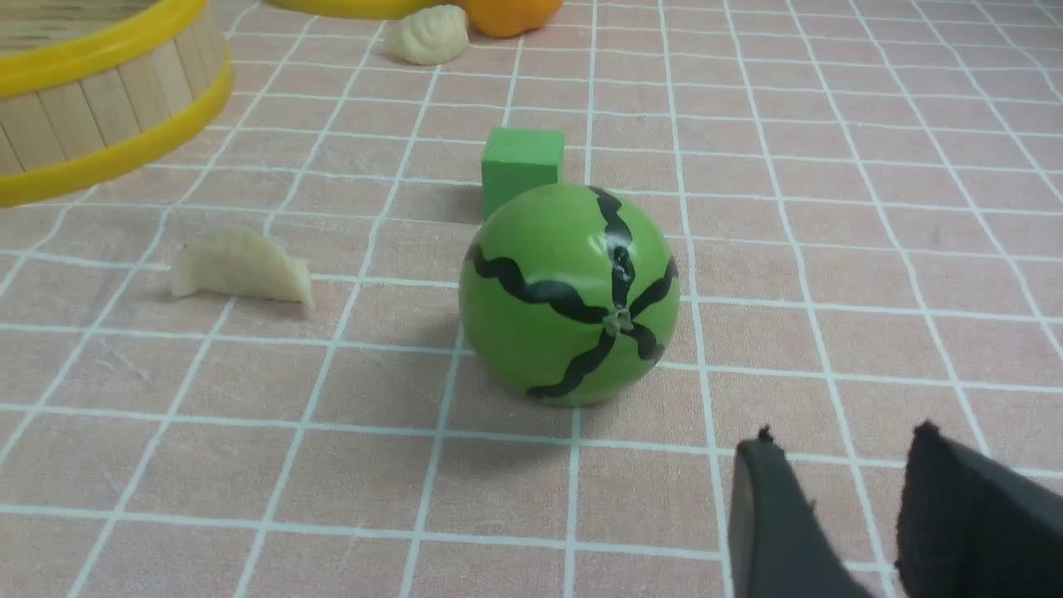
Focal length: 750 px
6 in of clearance, enough for the toy watermelon at pixel [570, 272]? Reply YES or NO.
Answer: YES
depth from camera for the toy watermelon at pixel [570, 272]
A rough figure will do. Use a full sentence.
Answer: Measured from the camera, the toy watermelon at pixel [570, 272] is 9 in away.
